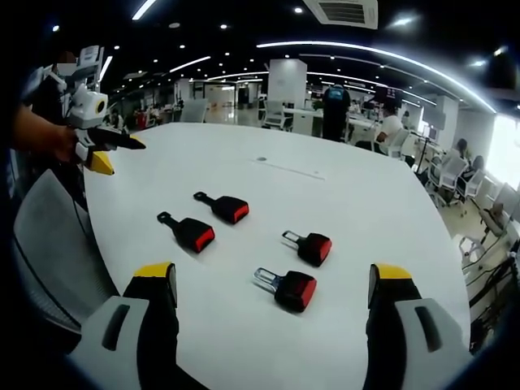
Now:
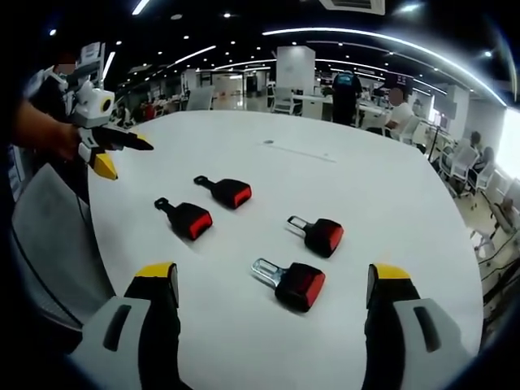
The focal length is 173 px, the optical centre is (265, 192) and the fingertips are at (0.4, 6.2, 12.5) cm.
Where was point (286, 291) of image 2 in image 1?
[284, 295]
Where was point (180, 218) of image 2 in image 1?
[184, 233]
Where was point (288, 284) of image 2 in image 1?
[286, 289]
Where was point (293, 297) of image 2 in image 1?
[291, 299]
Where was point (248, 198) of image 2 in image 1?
[246, 214]
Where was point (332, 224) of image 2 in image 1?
[322, 238]
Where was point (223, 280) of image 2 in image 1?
[226, 288]
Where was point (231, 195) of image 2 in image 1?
[230, 211]
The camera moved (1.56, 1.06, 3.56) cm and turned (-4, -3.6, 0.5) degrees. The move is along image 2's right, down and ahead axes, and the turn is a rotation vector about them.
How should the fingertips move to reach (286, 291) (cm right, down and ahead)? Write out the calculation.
Match in image 1: (284, 295)
Lens distortion: too large to triangulate
Estimated depth ≈ 17.4 cm
Right of the camera ≈ 2.4 cm
Down from the camera ≈ 11.5 cm
Offset = (right, down, depth) − fingertips = (2.4, 11.5, 17.4) − (0.4, 6.2, 12.5) = (2.0, 5.3, 4.9) cm
Would closing now pinch that exact spot? no
